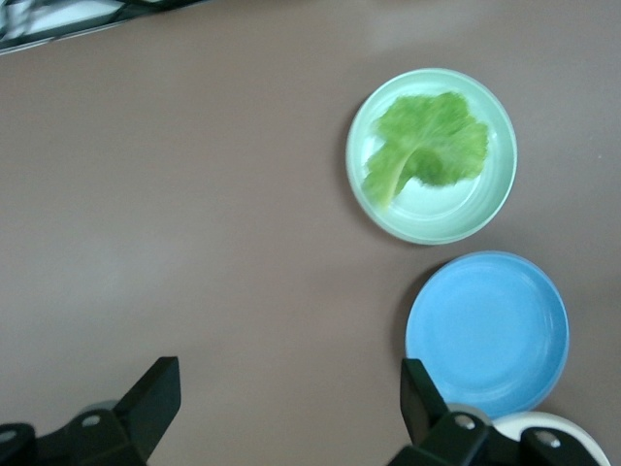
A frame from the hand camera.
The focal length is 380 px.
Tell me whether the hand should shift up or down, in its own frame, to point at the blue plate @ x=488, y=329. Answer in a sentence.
Move down.
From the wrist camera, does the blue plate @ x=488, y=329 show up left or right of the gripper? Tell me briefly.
Right, judging by the image.
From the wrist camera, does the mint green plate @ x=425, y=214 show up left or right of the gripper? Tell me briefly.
Right, judging by the image.
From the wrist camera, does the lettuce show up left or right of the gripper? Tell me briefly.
Right, judging by the image.
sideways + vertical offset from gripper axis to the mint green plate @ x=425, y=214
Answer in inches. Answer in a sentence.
Move 5.6 inches right and 2.5 inches up.
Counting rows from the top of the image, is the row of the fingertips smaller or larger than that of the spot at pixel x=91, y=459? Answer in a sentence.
The row number is smaller for the fingertips.
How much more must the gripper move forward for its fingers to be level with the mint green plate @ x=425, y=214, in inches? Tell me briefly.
11.2 inches.
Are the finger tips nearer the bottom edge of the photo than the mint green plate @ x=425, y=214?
Yes.
